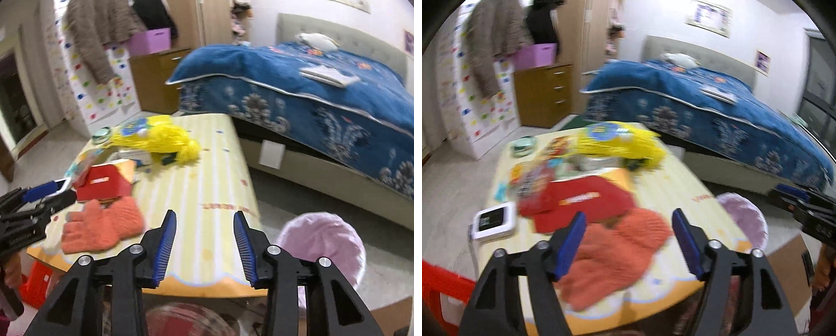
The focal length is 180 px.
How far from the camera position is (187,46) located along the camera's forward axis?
1.344 m

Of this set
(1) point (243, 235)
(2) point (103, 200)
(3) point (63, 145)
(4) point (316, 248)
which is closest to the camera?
(1) point (243, 235)

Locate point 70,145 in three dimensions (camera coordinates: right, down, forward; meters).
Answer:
(-1.410, -0.244, 1.431)

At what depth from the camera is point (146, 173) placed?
0.345 meters

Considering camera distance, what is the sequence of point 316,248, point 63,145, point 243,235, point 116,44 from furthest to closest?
point 63,145, point 116,44, point 316,248, point 243,235

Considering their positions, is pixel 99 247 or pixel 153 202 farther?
pixel 153 202

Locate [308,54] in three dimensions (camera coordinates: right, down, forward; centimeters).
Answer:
(103.0, -116.5, 130.9)

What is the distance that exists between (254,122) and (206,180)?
36.8cm

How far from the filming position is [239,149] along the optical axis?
444mm

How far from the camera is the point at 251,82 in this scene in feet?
1.563

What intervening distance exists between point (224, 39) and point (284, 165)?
5.395ft

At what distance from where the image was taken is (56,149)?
4.765ft

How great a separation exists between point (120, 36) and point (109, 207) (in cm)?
155.2

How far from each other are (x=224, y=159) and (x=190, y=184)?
9.7 centimetres

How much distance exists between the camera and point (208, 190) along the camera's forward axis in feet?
0.980

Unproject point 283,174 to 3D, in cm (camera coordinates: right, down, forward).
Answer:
(30.9, 2.5, 66.8)

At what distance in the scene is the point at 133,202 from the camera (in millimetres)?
255

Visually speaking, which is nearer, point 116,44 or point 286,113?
point 286,113

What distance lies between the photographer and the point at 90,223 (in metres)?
0.225

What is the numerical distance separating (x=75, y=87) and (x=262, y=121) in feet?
4.757

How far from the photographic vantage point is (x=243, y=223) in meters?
0.102

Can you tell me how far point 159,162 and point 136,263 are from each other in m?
0.314
